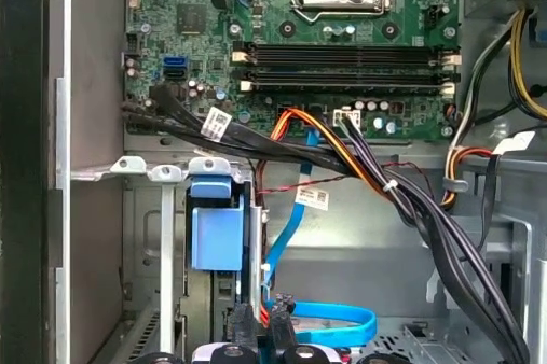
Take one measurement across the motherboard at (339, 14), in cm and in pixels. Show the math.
Real size: about 24.3 cm
Opposite edges: (127, 10), (457, 17)
Size in pixels = sqrt((457 - 127)^2 + (17 - 10)^2) = 330 px
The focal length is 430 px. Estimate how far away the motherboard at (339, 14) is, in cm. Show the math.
Distance = focal length * real size / size in pixels = 430 * 24.3 / 330 = 31.7 cm
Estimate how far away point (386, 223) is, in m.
0.334
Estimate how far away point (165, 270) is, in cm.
18.2
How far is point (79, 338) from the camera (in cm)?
23.3
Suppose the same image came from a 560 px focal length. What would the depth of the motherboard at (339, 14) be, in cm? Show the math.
Distance = focal length * real size / size in pixels = 560 * 24.3 / 330 = 41.2 cm
